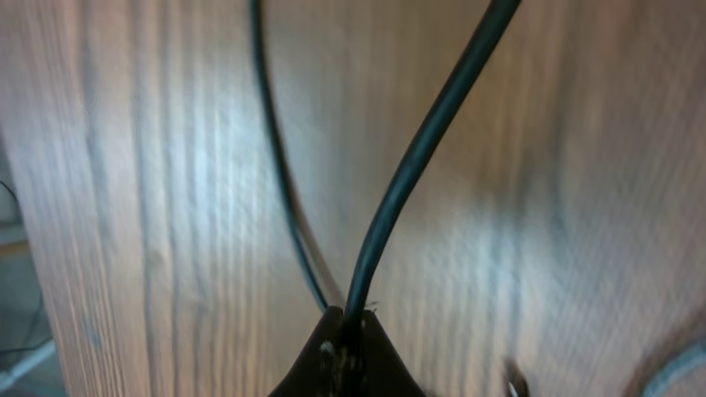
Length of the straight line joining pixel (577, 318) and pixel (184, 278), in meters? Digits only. 0.178
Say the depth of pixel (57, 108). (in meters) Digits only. 0.167
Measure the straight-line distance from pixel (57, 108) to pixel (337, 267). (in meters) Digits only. 0.151
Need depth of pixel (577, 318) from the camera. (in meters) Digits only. 0.140
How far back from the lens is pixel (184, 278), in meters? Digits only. 0.180
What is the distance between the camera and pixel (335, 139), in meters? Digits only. 0.142
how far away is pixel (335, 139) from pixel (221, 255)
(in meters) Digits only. 0.081
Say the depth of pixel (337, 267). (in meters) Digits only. 0.158
